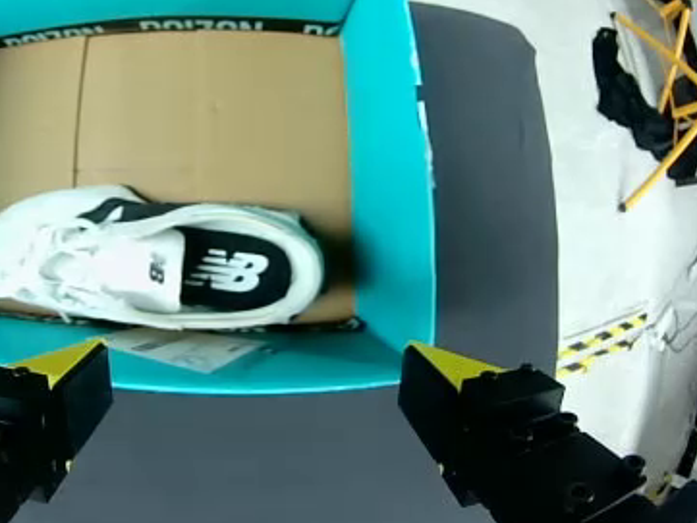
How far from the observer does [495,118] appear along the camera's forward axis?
15.82 inches

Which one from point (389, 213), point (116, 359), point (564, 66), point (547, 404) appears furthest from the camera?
point (564, 66)

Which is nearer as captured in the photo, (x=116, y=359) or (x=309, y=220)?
(x=116, y=359)

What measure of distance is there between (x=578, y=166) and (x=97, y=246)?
159.4 centimetres

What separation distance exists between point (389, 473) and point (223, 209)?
1.070 feet

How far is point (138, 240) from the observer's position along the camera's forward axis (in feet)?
0.803

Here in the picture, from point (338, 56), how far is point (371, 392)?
320mm

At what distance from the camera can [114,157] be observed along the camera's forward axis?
1.012 ft

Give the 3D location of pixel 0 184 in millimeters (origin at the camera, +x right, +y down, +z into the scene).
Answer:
(-323, -64, 278)

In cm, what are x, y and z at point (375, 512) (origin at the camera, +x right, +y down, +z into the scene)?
(4.6, 28.3, 40.1)

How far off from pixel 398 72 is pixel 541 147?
267 millimetres

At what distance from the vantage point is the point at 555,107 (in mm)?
1341

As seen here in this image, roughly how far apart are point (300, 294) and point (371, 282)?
0.200 feet

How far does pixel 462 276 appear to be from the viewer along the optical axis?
39.9 centimetres

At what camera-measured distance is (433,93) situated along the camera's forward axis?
38.0 cm

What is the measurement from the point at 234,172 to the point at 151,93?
0.107 meters

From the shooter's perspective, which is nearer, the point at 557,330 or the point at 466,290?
the point at 466,290

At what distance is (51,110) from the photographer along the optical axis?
0.287m

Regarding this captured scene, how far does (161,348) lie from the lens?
0.242 m

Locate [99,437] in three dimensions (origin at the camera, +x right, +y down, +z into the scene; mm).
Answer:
(-229, 184, 321)

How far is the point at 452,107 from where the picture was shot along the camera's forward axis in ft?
1.268

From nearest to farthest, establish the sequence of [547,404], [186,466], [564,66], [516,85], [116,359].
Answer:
[547,404], [116,359], [186,466], [516,85], [564,66]

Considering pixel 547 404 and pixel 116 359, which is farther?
pixel 116 359
